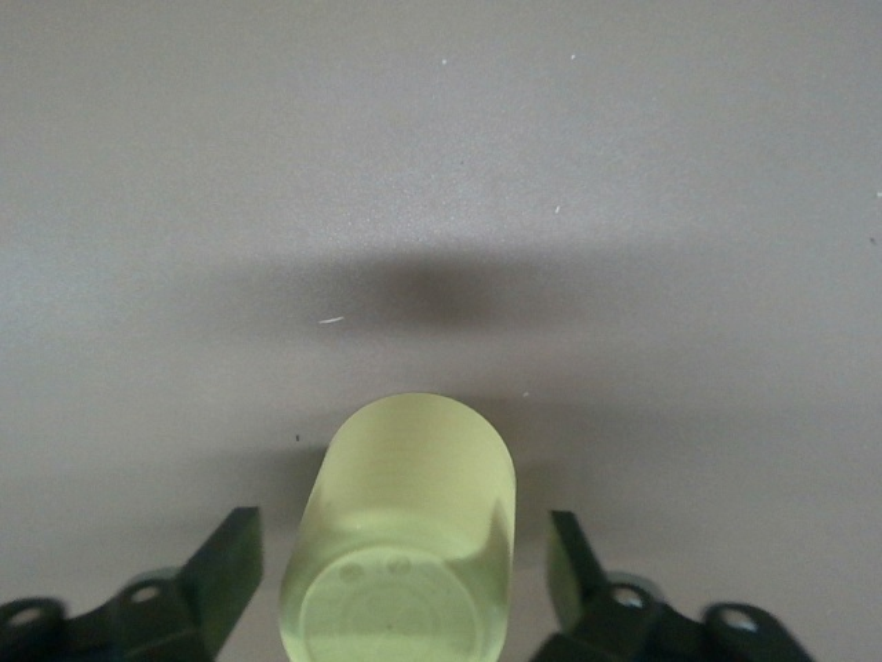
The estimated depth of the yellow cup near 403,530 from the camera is 4.9 in.
